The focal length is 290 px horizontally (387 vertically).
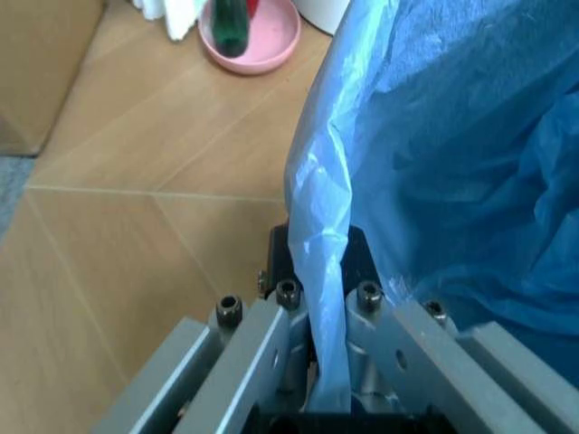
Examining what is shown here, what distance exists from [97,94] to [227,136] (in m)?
0.26

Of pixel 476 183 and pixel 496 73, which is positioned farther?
pixel 476 183

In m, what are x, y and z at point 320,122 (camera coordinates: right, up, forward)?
(0.010, 0.021, 0.086)

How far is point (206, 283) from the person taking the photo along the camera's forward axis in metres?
0.43

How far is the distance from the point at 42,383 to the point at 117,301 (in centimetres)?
10.5

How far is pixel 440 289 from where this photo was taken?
0.27 m

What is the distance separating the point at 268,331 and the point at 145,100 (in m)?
0.58

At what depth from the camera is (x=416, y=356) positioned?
0.218 ft

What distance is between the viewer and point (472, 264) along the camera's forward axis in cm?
24.3

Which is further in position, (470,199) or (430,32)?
(470,199)

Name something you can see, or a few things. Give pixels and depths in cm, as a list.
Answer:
- crinkled light-blue bag [452, 154]: 20.7 cm

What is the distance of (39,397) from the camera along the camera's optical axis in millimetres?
356

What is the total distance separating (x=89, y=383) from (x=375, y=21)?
43.9 centimetres

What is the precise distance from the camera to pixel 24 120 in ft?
1.49

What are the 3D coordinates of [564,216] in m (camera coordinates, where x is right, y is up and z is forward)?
(0.174, 0.001, 0.184)

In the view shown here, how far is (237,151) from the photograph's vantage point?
1.722 feet

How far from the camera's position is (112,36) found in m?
0.61

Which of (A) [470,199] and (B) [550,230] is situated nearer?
(B) [550,230]
